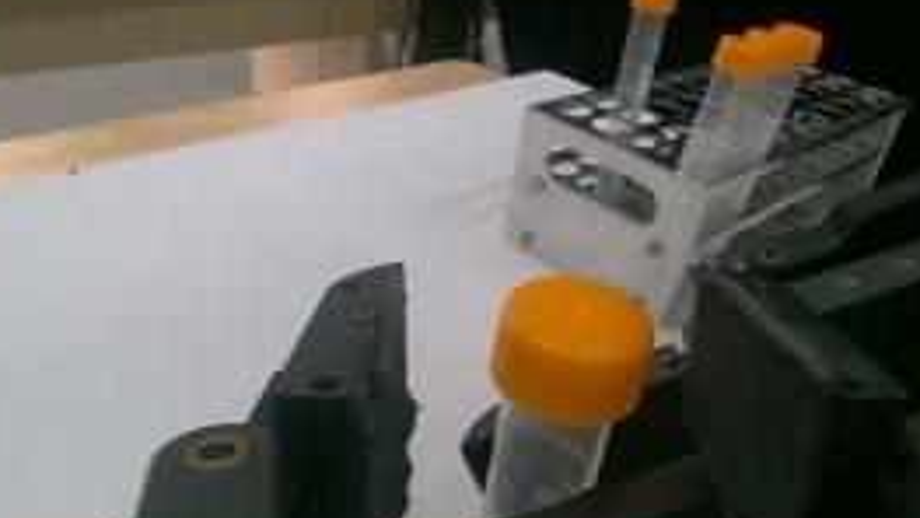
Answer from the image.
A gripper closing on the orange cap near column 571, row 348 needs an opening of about 2.1 cm.
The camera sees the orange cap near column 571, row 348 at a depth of 9.9 cm.
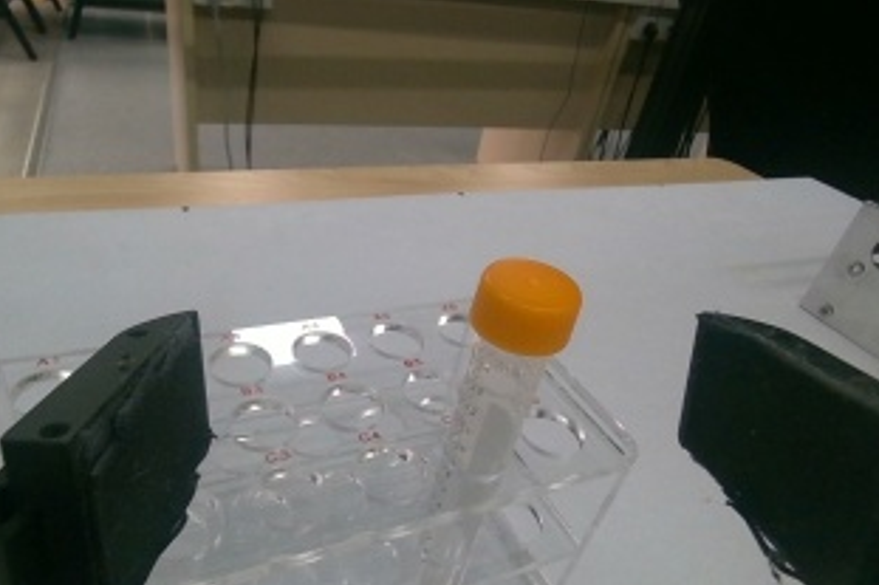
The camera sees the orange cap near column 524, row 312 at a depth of 11.9 cm.
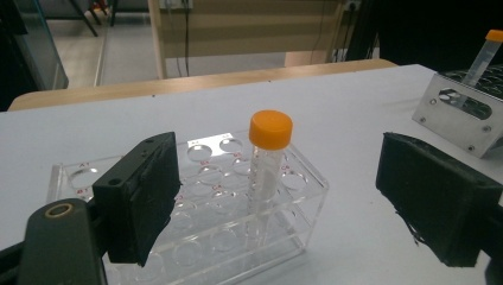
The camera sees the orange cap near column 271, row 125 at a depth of 12.4 cm.
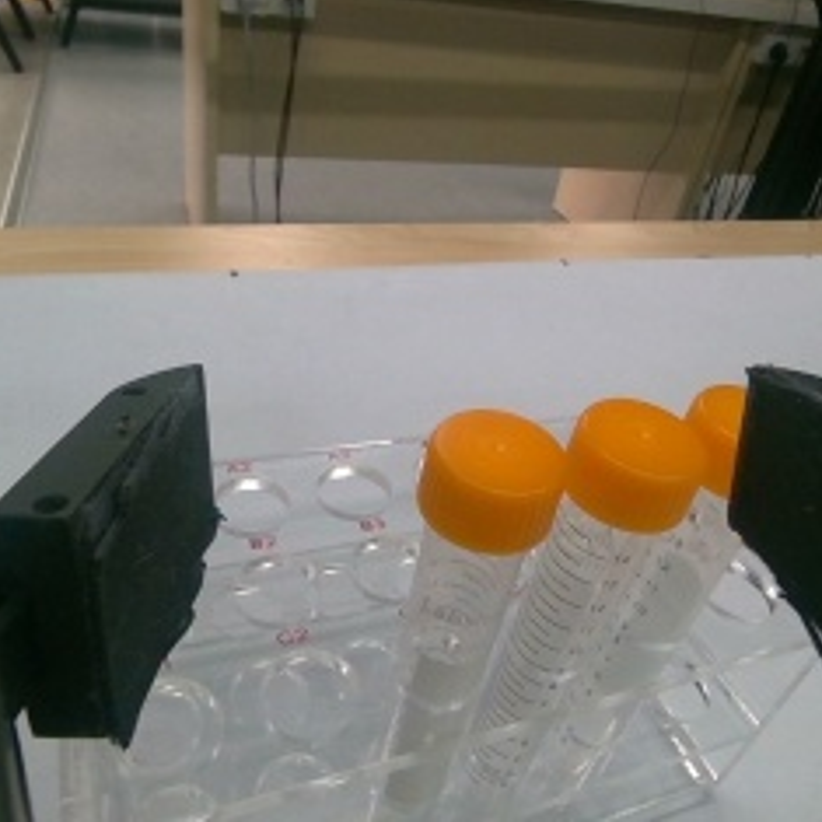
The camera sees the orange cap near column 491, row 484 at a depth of 10.5 cm.
